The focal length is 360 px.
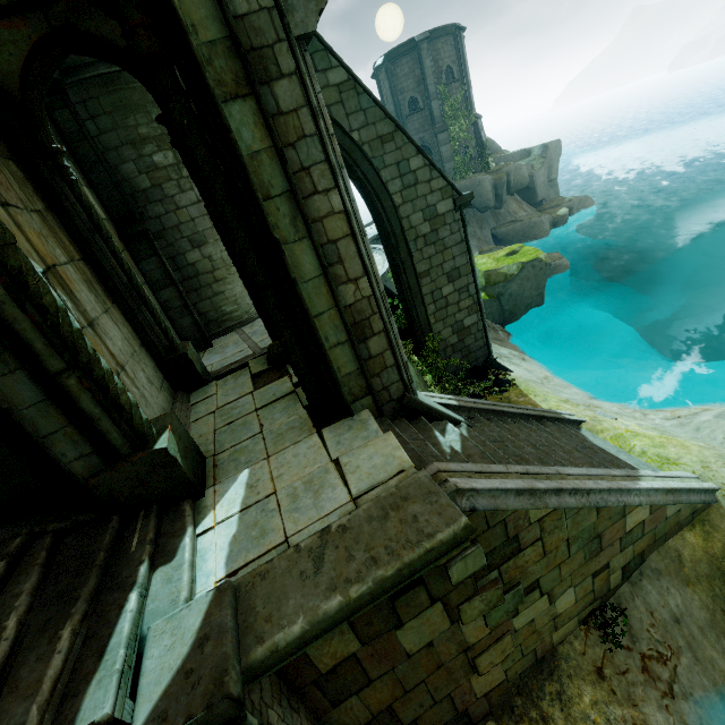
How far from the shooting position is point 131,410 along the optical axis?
4535 millimetres

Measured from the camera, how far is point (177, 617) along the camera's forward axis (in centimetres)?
323

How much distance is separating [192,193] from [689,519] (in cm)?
1416

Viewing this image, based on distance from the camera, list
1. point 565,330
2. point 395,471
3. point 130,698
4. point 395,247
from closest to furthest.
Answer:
1. point 130,698
2. point 395,471
3. point 395,247
4. point 565,330

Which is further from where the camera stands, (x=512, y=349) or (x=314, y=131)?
(x=512, y=349)

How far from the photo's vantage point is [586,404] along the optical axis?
1003 centimetres

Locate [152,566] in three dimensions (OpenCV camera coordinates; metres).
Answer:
(-2.27, 2.21, 3.92)

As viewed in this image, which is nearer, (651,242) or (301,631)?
(301,631)

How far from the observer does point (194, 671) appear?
278cm

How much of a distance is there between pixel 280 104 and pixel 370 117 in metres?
4.91

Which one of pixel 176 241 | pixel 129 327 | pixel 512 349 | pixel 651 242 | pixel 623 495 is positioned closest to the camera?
pixel 623 495

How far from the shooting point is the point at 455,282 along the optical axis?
10141 millimetres

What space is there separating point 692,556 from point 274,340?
8.95 m

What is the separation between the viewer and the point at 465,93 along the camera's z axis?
89.3 ft

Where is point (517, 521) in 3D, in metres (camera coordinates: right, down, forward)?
(1.83, 1.88, 4.28)

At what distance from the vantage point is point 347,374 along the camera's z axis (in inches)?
207

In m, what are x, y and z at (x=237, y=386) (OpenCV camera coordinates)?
(-2.70, 0.53, 7.82)

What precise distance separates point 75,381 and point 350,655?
14.1ft

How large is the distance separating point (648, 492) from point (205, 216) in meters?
12.8

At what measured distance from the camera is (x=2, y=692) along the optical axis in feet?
9.57

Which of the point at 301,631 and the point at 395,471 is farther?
the point at 395,471

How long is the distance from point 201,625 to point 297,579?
2.79 ft

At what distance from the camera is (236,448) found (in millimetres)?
5816
